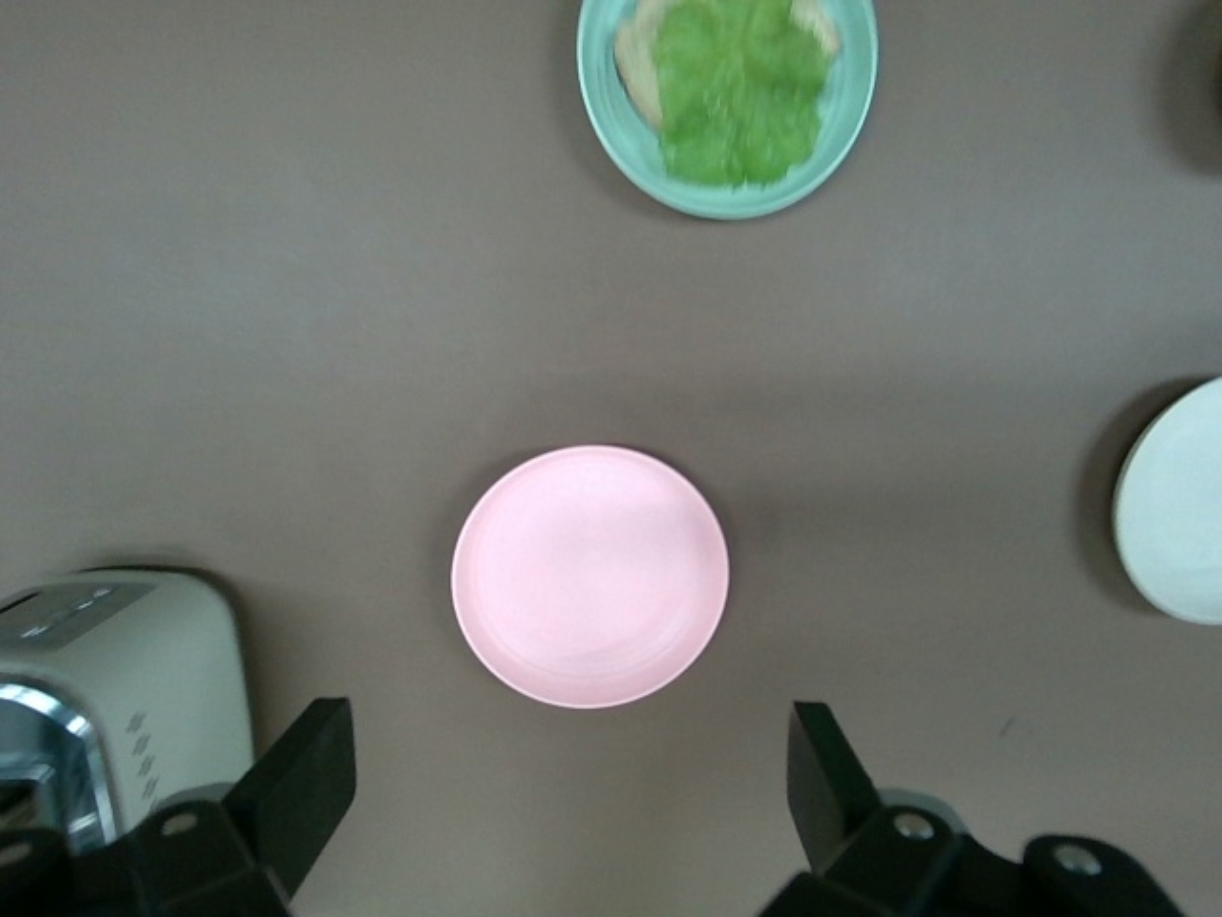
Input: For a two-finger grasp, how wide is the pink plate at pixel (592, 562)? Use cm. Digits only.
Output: 20.2
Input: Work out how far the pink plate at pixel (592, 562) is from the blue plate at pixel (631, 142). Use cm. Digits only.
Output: 29.5
